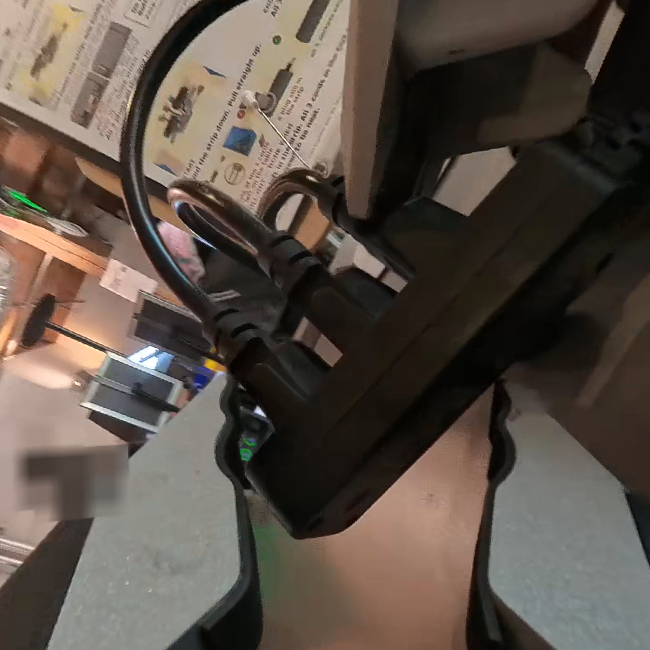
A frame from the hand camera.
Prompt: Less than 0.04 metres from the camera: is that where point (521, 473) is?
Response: no

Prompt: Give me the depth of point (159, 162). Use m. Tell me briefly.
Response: It's about 0.420 metres away.

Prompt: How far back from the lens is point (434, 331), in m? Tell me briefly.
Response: 0.115 metres.

